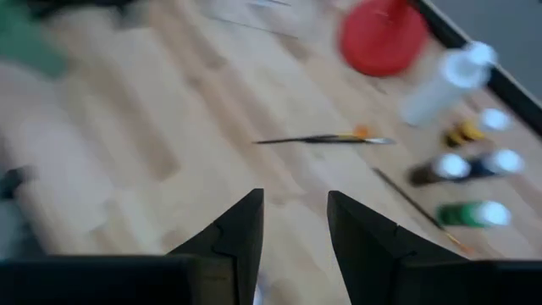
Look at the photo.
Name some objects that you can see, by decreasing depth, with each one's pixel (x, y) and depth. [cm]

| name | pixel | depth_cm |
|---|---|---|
| red round plastic object | [378, 37] | 45.5 |
| green object | [22, 41] | 41.2 |
| yellow paint bottle | [491, 119] | 34.2 |
| brown paint bottle | [447, 166] | 33.4 |
| green paint bottle | [484, 213] | 32.2 |
| white plastic bottle | [460, 72] | 31.5 |

